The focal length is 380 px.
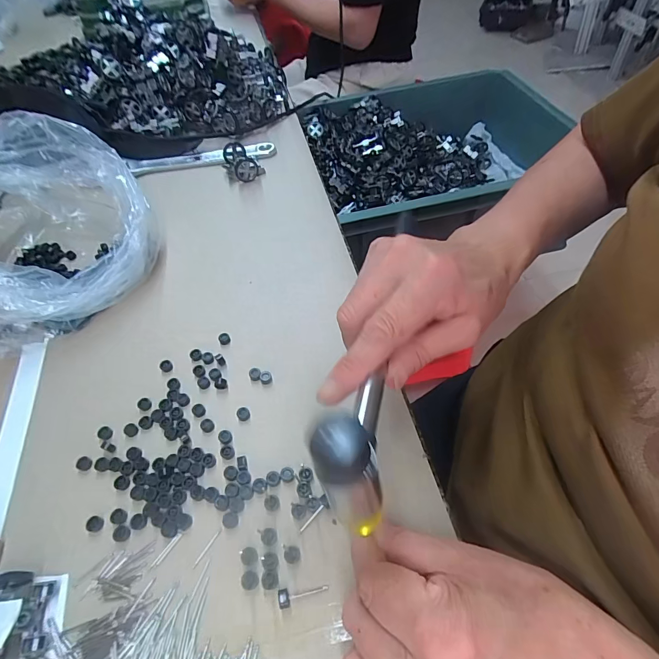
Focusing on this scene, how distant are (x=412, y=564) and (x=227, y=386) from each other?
0.174 metres

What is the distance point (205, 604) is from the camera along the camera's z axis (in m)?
0.215

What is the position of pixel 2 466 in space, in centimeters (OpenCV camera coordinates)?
(-22.8, 9.6, 26.8)

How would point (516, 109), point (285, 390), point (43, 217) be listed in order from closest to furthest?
point (285, 390) < point (43, 217) < point (516, 109)

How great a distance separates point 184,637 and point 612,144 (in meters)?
0.422

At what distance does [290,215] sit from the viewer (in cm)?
41.8

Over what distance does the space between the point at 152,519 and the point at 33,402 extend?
0.483ft

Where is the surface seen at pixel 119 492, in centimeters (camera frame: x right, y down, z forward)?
(-13.8, 10.7, 25.2)

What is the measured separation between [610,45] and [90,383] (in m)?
2.917

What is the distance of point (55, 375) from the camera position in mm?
310

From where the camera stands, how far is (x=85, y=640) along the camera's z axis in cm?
20.8

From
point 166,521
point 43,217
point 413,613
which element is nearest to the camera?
point 413,613

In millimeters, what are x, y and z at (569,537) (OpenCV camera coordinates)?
(137, 119, 219)

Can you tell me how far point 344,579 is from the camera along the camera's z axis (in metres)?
0.217

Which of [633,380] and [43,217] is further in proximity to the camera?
[43,217]

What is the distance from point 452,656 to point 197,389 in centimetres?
22.4

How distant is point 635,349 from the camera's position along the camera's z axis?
0.182 meters

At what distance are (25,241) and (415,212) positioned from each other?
0.455 meters

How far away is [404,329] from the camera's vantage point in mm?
192

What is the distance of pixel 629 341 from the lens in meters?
0.185

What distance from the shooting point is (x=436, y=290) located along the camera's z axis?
19.1cm

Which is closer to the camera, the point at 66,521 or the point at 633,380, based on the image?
the point at 633,380

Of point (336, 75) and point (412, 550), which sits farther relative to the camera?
point (336, 75)
